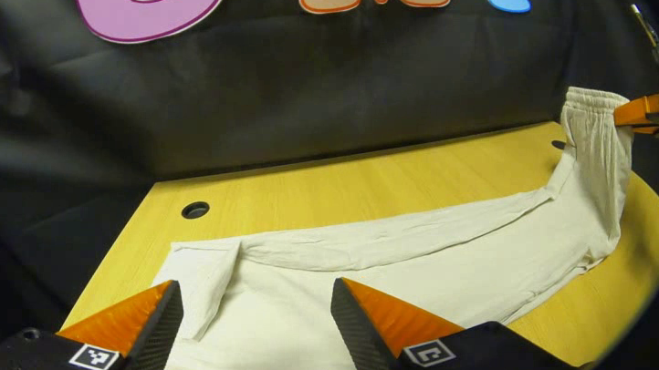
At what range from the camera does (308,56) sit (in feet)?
1.470

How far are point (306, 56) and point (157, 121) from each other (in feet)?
0.964

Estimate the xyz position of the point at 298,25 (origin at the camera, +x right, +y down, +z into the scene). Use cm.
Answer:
(-3.7, -29.0, 40.7)

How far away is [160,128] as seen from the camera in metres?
0.449

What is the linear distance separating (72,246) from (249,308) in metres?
0.573

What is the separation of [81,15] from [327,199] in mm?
555

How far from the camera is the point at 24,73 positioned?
0.858 feet

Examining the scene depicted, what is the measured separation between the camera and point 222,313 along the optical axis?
0.280 metres

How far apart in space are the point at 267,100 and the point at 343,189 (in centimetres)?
22.1

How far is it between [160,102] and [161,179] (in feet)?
0.675

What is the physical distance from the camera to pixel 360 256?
1.172 ft

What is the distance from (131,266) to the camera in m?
0.348

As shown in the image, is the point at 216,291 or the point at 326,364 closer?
the point at 326,364

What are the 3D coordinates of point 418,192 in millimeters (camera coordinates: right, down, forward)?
(155, 17, 489)

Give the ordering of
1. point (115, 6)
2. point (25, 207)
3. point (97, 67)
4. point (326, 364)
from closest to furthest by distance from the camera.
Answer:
point (326, 364), point (115, 6), point (97, 67), point (25, 207)

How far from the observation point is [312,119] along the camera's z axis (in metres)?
0.529

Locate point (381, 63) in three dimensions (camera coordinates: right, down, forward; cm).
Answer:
(10.7, -24.9, 49.5)

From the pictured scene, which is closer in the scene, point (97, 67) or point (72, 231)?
point (97, 67)

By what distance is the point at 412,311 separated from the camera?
11.6cm

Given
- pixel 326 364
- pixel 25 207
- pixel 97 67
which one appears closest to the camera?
pixel 326 364

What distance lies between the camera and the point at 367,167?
1.919 ft

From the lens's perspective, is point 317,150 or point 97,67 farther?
point 317,150

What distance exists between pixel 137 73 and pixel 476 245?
23.10 inches
